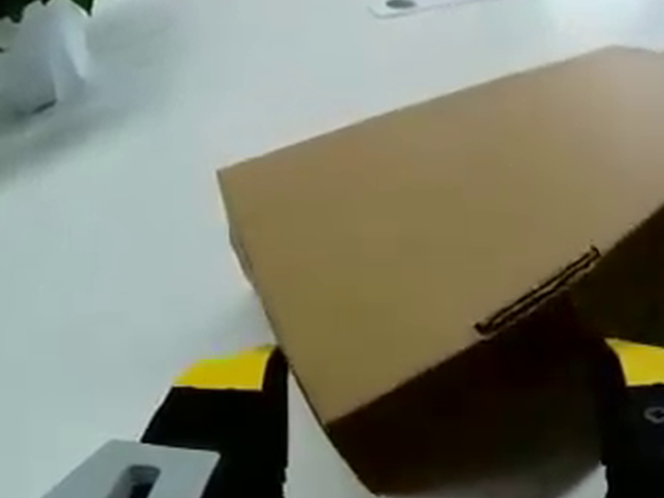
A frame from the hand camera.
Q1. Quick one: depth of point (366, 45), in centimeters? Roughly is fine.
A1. About 46cm

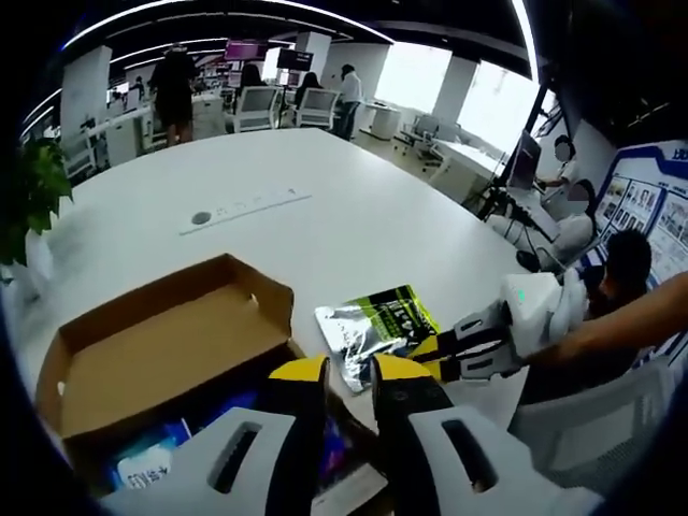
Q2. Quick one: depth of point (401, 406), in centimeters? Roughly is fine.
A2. About 6cm

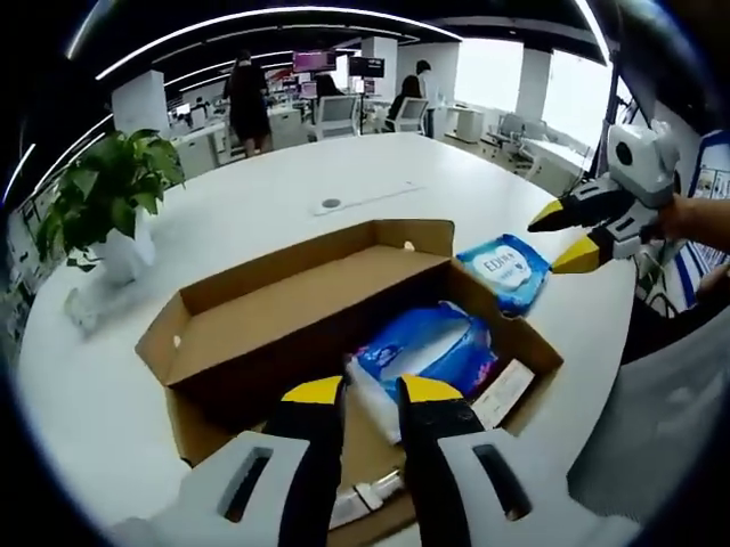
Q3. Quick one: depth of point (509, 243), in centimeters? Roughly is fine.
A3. About 36cm

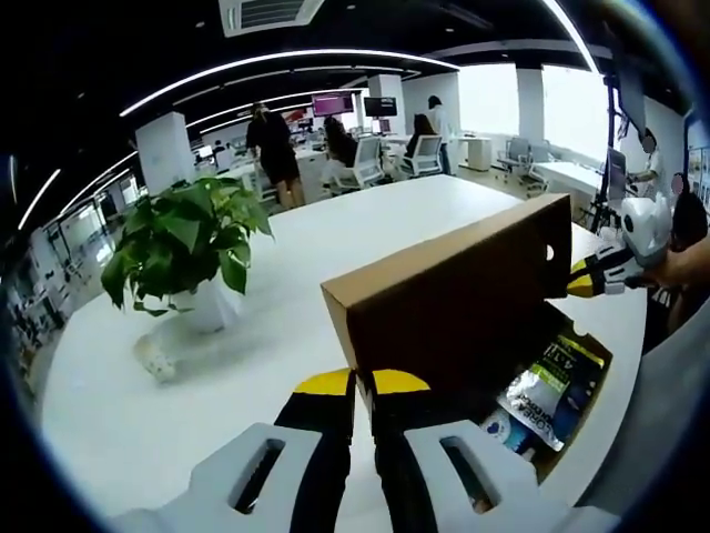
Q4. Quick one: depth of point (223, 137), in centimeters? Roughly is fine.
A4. About 502cm

